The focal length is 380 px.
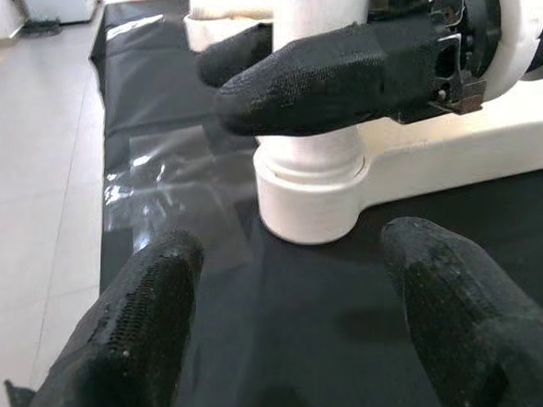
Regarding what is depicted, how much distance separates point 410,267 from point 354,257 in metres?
0.125

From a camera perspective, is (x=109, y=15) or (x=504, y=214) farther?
(x=109, y=15)

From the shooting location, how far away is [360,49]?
95 millimetres

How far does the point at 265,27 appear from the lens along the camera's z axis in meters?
0.157

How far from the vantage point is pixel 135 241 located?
0.218 meters

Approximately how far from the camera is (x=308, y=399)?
0.149 m

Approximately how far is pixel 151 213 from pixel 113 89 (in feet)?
0.738

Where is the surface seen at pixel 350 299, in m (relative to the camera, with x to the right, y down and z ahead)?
(0.039, 0.048, 0.184)

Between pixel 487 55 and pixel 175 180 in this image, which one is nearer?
pixel 487 55

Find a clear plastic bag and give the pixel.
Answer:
(175, 189)

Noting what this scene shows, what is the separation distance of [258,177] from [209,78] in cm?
5.8

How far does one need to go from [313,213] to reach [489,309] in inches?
5.38

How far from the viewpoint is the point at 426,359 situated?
7.6 cm

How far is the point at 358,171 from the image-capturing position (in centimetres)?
19.4

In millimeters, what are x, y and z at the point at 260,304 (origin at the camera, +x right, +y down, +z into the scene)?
(-6, 49, 182)

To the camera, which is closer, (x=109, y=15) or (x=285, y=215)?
(x=285, y=215)

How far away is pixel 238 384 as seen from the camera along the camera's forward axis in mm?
153

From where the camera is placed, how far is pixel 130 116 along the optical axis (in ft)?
1.133
